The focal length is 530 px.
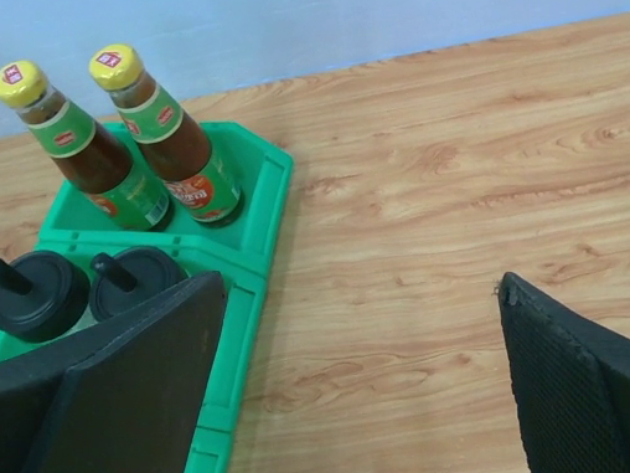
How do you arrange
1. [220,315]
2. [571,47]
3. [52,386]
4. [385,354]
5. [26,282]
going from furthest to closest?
[571,47] → [385,354] → [26,282] → [220,315] → [52,386]

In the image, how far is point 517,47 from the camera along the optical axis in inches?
21.20

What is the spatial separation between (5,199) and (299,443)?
411 mm

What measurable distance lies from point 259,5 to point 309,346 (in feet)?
1.052

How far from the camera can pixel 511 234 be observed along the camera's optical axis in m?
0.447

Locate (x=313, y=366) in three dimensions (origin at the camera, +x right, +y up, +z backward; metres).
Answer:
(0.000, -0.105, -0.437)

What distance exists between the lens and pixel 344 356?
1.425 feet

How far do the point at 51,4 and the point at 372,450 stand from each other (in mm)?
472

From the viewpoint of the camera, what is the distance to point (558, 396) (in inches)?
3.68

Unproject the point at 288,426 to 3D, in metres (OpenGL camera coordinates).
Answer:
(-0.019, -0.146, -0.420)

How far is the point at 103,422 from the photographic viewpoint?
0.310 feet

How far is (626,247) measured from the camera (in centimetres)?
41.7

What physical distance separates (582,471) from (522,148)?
445mm

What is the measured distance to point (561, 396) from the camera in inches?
3.63

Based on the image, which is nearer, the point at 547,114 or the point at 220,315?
the point at 220,315

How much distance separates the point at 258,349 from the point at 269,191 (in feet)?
0.442

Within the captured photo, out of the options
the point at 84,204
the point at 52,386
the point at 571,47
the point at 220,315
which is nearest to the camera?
the point at 52,386

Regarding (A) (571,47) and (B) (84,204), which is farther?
(A) (571,47)

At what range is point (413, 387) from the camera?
1.345ft

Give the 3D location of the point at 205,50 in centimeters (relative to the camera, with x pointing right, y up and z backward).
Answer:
(-11.0, 18.9, -55.1)

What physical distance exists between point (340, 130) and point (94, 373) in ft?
1.545

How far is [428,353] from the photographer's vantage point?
419 millimetres
